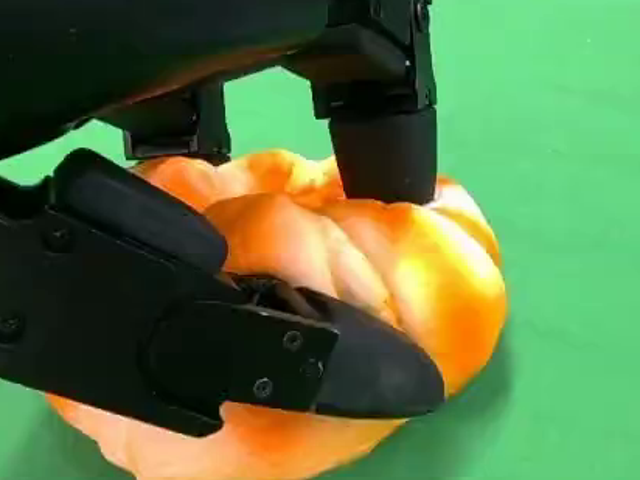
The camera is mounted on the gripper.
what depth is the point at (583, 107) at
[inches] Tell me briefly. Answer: Roughly 10.8 in from the viewpoint.
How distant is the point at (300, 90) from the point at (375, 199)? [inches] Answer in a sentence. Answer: The distance is about 7.7 in.
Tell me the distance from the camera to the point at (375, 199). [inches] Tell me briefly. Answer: Looks like 5.4 in.
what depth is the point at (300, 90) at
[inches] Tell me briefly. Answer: Estimated at 12.5 in.
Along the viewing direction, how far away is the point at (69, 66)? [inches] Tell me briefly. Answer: About 2.5 in from the camera.
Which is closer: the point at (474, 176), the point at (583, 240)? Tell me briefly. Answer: Going with the point at (583, 240).
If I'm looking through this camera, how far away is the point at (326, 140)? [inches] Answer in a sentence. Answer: I'd say 10.6 in.
